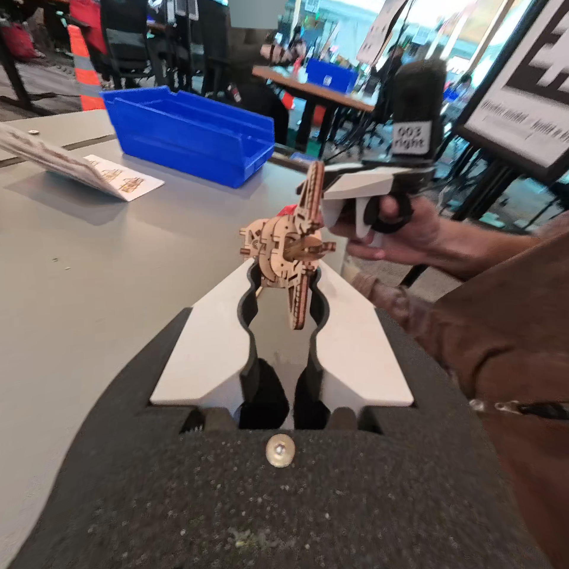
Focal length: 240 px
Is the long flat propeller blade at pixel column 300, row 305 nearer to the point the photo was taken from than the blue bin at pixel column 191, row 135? Yes
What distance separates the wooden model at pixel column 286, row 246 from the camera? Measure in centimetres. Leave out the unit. 10.9
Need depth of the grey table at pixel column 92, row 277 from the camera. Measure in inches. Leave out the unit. 11.0
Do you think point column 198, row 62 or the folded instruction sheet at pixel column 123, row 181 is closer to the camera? folded instruction sheet at pixel column 123, row 181
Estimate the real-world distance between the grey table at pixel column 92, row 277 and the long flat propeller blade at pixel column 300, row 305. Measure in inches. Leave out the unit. 11.3
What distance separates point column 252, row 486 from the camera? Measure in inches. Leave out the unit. 1.8
